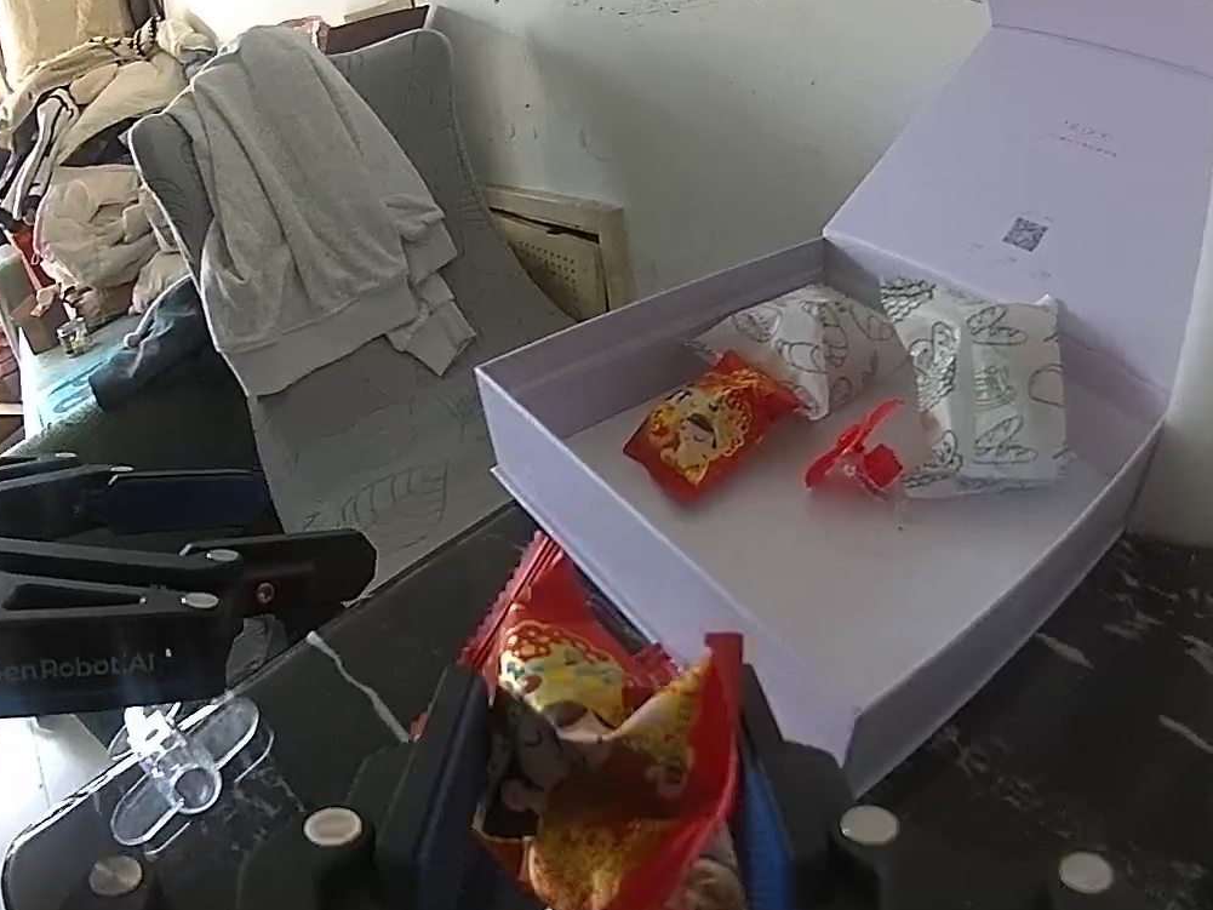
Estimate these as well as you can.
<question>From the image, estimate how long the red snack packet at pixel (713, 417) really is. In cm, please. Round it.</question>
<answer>7</answer>
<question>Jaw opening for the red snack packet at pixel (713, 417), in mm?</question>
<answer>41</answer>
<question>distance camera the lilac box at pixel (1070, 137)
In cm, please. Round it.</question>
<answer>32</answer>
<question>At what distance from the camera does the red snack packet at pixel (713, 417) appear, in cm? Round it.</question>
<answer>32</answer>
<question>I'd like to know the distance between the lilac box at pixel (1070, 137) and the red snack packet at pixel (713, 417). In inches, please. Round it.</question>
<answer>10</answer>
